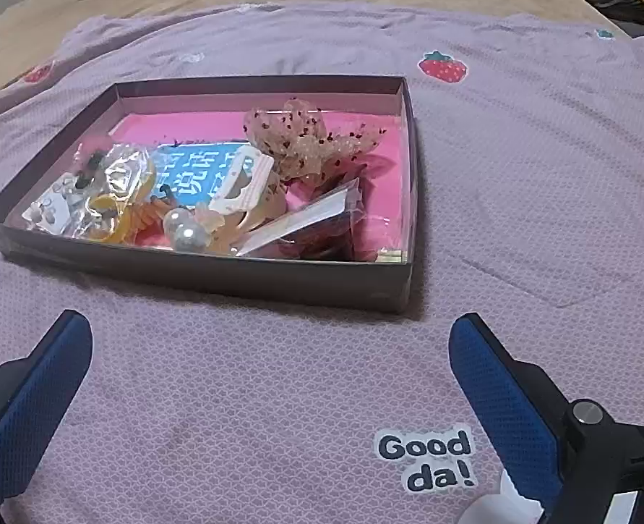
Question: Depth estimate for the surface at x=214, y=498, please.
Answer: It's about 178 mm away.

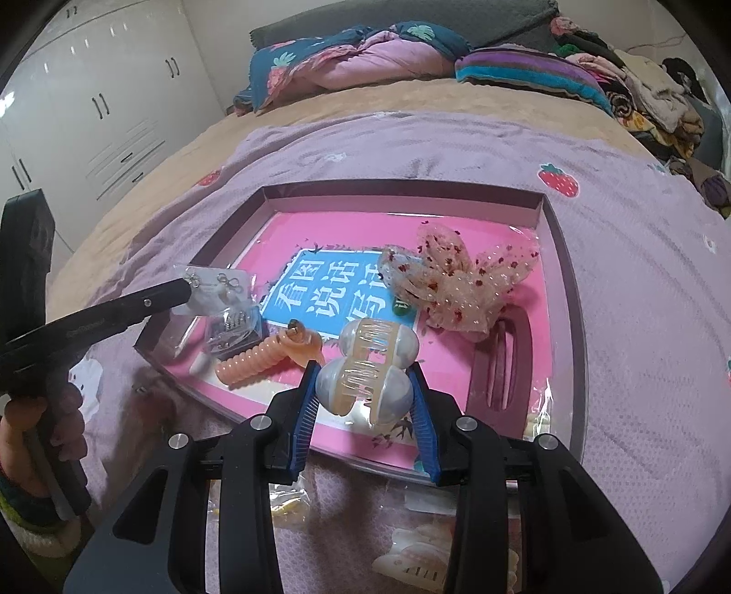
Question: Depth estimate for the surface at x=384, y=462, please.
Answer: It's about 132 mm away.

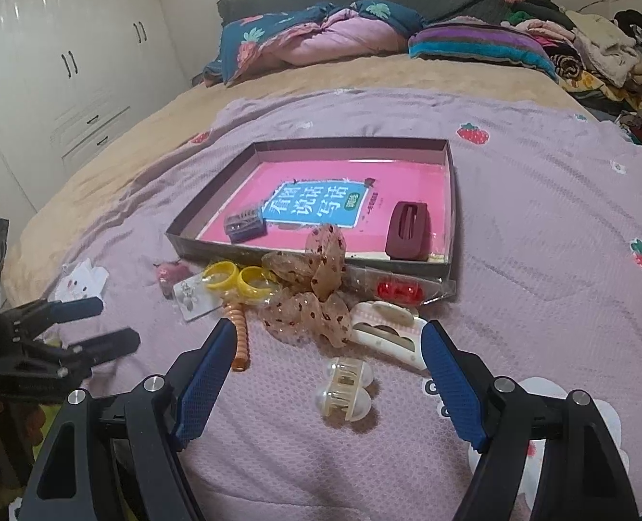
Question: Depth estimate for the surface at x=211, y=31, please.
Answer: It's about 1896 mm away.

